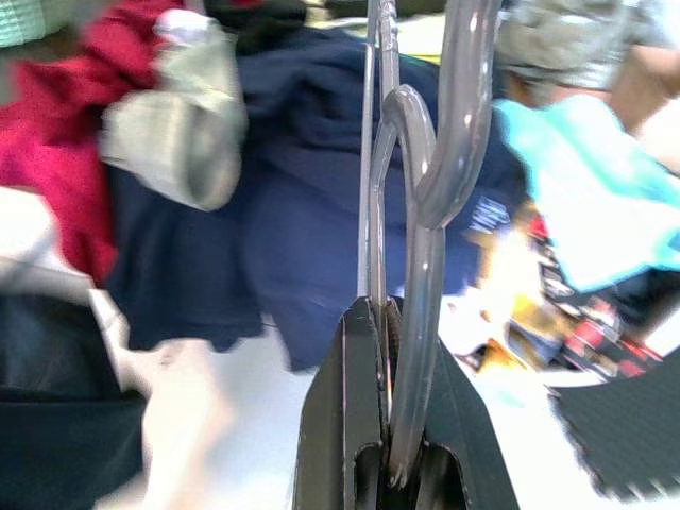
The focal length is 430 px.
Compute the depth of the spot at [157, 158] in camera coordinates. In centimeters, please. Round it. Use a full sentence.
The spot at [157, 158] sits 25 cm from the camera.
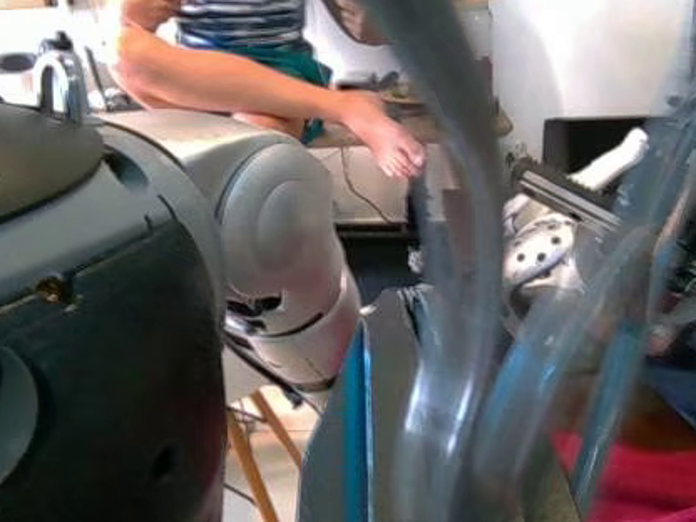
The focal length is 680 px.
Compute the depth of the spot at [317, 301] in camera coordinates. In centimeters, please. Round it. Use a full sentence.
The spot at [317, 301] sits 33 cm from the camera.
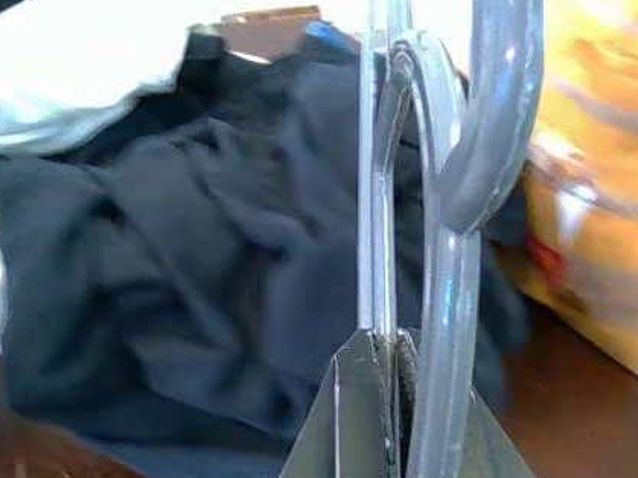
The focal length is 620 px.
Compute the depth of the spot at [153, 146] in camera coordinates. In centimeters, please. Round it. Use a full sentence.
The spot at [153, 146] sits 29 cm from the camera.
